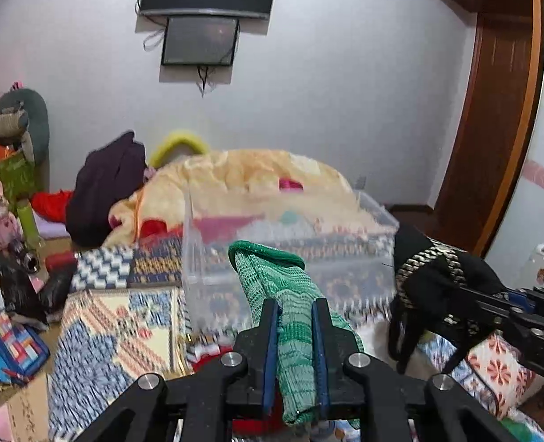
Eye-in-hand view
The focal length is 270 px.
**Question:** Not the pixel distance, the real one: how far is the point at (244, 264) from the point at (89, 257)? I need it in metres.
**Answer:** 0.296

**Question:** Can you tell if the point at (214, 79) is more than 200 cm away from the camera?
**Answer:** No

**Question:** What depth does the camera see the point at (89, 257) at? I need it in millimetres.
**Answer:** 320

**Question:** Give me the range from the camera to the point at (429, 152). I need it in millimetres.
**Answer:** 2045

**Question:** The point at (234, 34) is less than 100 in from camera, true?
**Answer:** Yes

